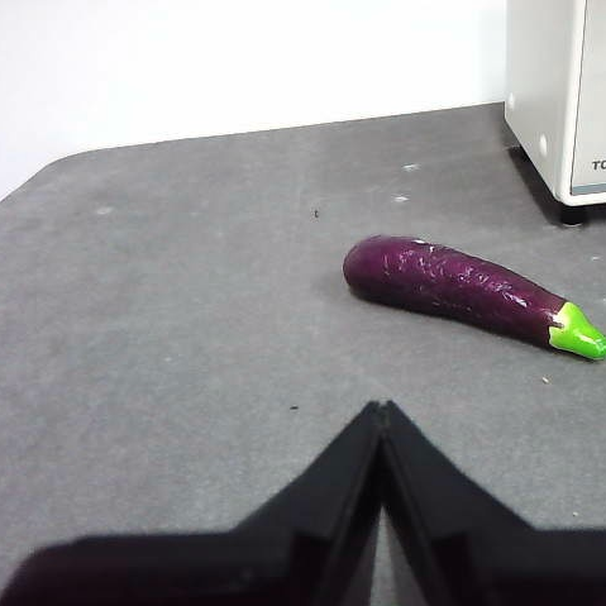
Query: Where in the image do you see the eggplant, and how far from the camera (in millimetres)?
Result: x=471, y=294, 331mm
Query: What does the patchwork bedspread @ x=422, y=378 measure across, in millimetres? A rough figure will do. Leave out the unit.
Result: Can't see any patchwork bedspread
